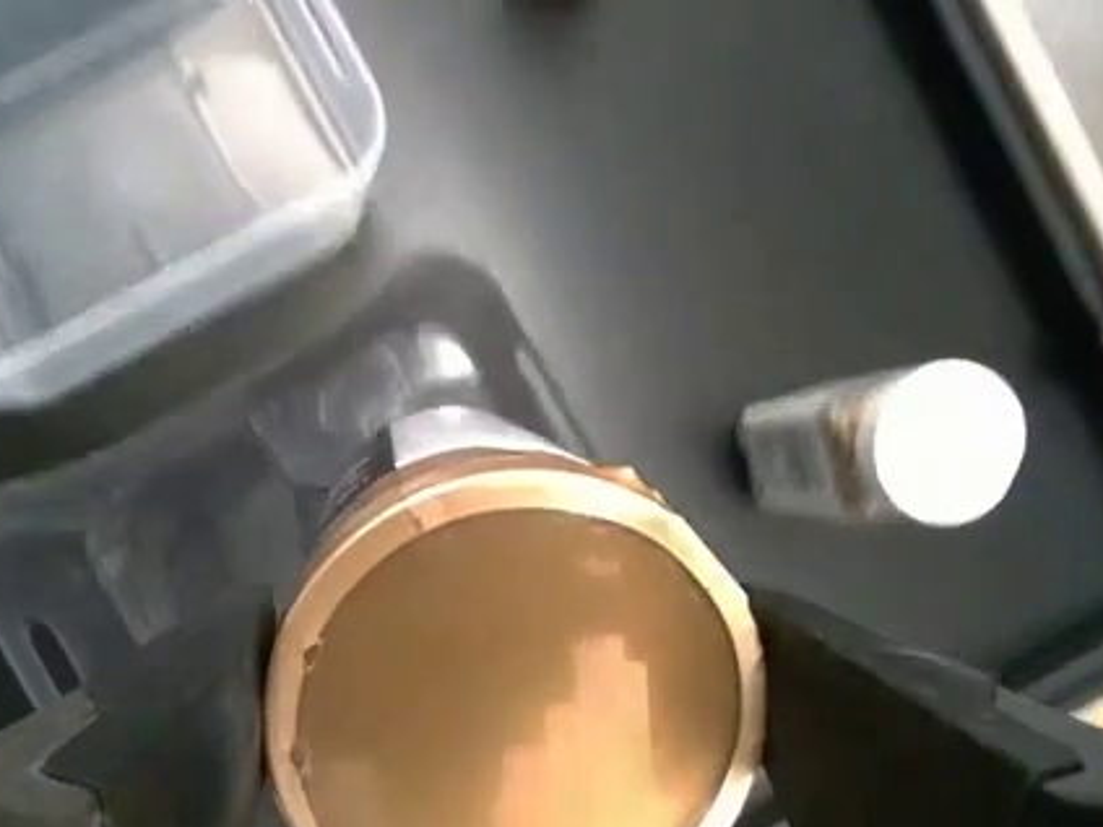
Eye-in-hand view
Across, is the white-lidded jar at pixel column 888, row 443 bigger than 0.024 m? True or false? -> True
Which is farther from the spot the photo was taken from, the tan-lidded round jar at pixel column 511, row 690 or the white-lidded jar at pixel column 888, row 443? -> The white-lidded jar
